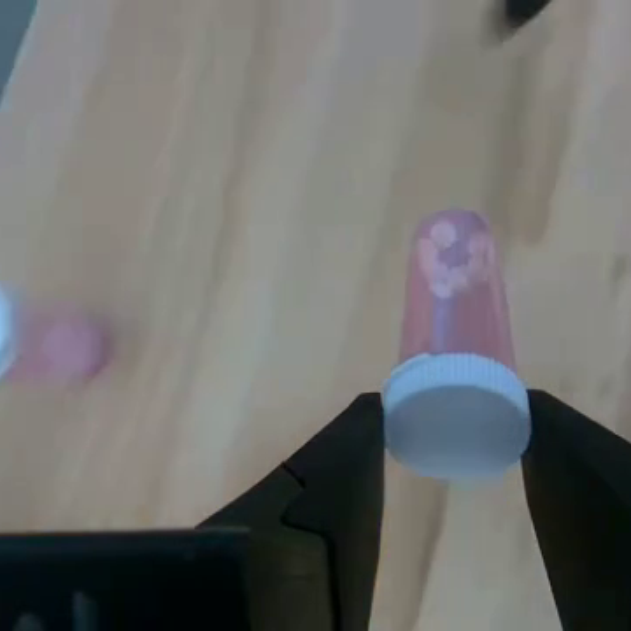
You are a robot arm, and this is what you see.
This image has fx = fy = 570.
Q: right or left: to end up in the horizontal centre of the frame, which way does the white cap at (454, 395) move?
A: left
Q: Does the white cap at (454, 395) measure under 1 centimeter across?
A: no
